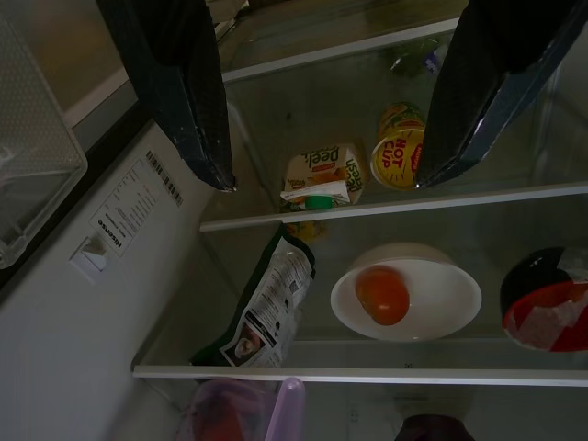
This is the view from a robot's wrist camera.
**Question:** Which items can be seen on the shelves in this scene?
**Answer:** Yellow container, printed packages, bowls, tomato

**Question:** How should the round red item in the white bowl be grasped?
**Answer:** Gently, to avoid bruising it

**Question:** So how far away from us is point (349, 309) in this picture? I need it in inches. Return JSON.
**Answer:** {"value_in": 17.9}

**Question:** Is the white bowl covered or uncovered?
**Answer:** Uncovered

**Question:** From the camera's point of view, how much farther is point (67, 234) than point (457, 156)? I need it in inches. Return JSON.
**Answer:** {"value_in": 8.2}

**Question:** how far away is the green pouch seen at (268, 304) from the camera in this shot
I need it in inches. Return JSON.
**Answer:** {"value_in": 14.7}

